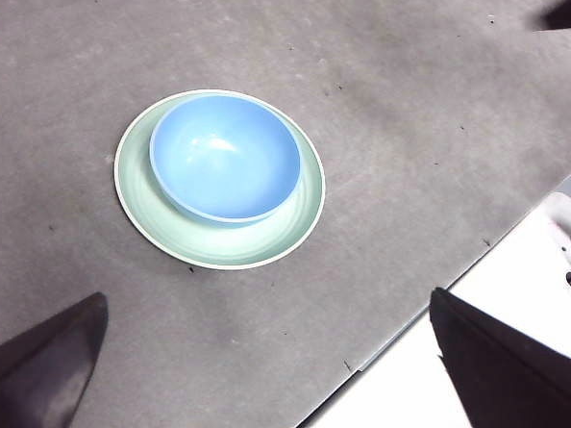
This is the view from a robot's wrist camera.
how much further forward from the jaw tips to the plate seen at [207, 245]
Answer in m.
0.247 m
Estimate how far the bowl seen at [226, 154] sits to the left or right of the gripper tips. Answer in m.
0.046 m to the left
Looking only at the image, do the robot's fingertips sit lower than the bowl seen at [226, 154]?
yes
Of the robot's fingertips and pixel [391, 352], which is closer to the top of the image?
the robot's fingertips
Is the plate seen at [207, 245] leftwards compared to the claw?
yes
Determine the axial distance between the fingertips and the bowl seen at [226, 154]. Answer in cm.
32.6 cm
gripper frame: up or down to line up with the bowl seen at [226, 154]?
down
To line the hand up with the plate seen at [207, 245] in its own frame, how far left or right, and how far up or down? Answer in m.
0.058 m to the left, then 0.107 m down
